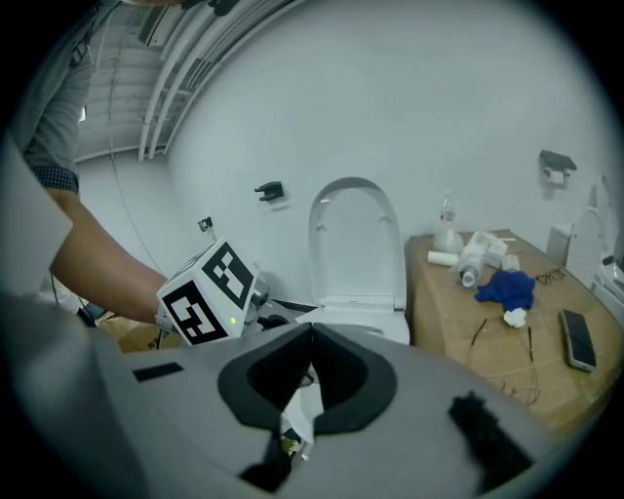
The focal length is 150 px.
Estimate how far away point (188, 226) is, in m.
1.897
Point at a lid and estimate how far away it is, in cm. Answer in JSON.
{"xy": [356, 244], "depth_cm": 56.8}
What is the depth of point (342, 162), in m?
0.710
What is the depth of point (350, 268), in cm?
59.8
